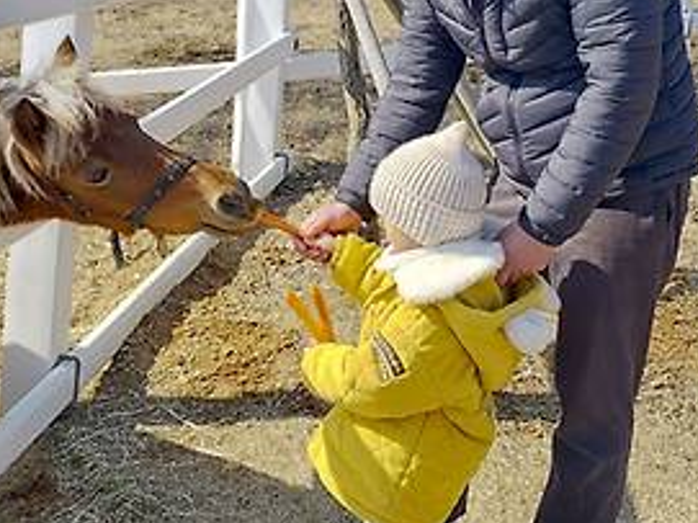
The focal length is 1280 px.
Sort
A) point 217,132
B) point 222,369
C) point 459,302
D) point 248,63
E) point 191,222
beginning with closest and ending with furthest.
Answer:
point 459,302
point 191,222
point 222,369
point 248,63
point 217,132

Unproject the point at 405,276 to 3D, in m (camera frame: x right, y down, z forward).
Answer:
(0.09, 0.02, 1.98)

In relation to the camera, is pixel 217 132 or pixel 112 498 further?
pixel 217 132

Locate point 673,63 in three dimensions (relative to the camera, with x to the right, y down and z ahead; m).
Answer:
(0.57, -0.35, 2.27)

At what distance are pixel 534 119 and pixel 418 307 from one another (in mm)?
451

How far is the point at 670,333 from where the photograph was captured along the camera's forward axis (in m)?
4.08

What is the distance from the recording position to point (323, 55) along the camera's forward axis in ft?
18.0

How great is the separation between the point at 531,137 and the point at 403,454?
1.97ft

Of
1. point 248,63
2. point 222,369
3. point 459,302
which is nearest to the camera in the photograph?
point 459,302

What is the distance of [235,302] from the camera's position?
4087 mm

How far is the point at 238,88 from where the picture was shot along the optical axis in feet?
14.0

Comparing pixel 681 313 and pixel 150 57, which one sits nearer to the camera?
pixel 681 313

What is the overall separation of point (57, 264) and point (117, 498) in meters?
0.56

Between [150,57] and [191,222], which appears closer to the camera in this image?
[191,222]

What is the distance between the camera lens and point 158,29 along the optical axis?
8749 millimetres

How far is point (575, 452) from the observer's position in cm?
244

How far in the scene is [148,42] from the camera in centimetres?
822

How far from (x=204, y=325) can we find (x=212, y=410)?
0.54 m

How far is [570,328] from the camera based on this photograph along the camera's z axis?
7.77ft

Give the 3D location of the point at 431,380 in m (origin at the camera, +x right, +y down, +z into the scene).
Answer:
(0.13, 0.19, 2.07)

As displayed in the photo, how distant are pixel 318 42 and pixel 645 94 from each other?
257 inches

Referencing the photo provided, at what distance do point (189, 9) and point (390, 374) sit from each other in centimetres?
805

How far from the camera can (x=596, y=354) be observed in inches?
92.7
